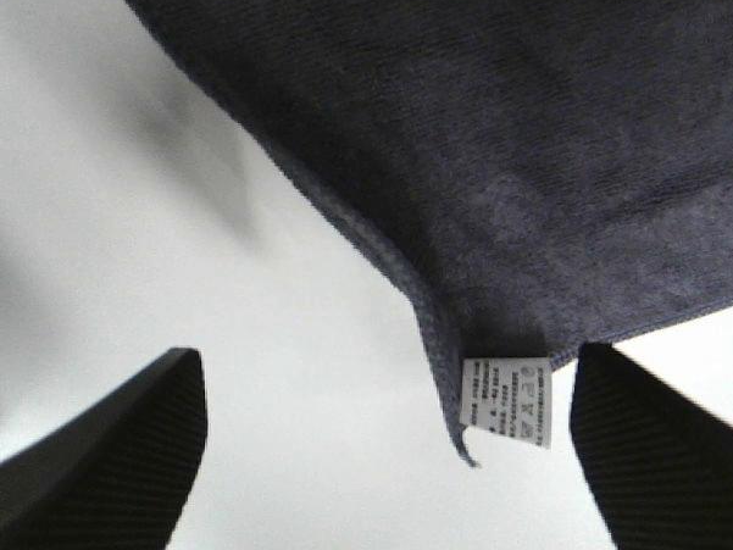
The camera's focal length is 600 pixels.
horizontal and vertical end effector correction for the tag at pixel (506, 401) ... 0.035 m right, then 0.035 m down.
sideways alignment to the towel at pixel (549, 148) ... 0.042 m right.
